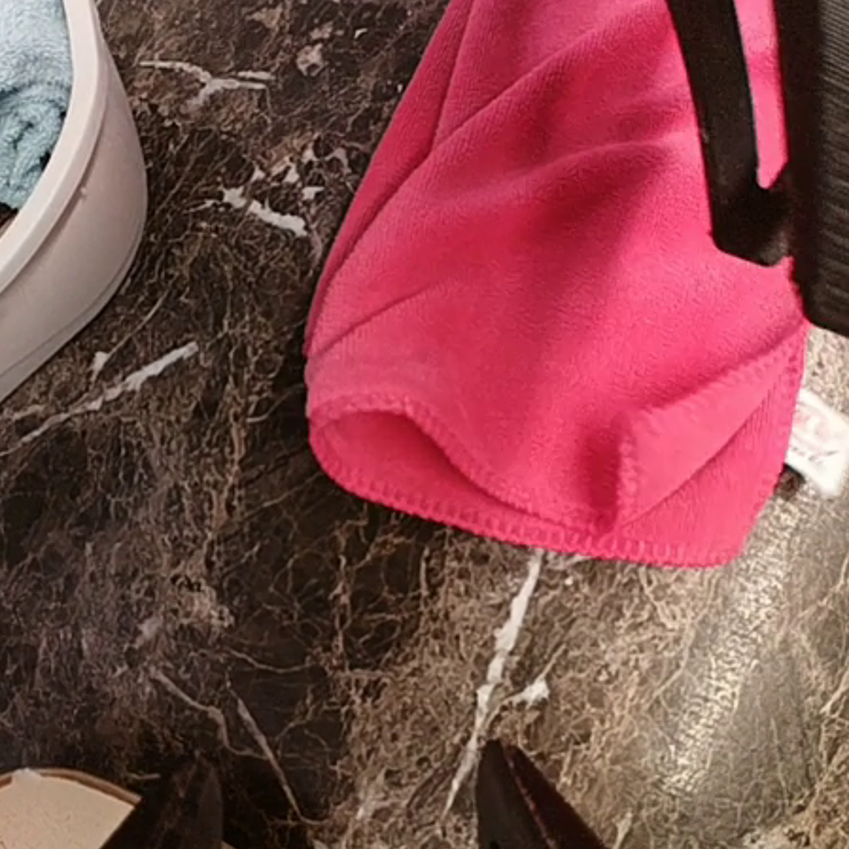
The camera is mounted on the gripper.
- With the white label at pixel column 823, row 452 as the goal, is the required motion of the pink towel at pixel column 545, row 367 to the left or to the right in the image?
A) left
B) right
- B
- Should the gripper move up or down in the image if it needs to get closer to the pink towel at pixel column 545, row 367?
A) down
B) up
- B
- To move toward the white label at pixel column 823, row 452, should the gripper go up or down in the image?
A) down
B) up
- B
